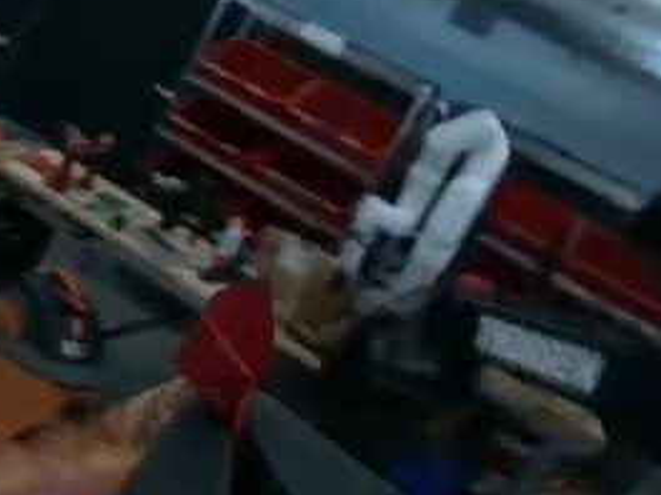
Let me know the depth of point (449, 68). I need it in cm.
approximately 513.3 cm
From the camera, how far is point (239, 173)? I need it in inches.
approximately 182.2 in
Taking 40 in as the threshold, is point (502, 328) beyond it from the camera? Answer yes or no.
no
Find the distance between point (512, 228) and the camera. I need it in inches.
approximately 156.1 in
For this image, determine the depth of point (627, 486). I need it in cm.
approximately 303.1 cm
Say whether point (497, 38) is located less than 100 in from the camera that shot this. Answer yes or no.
no
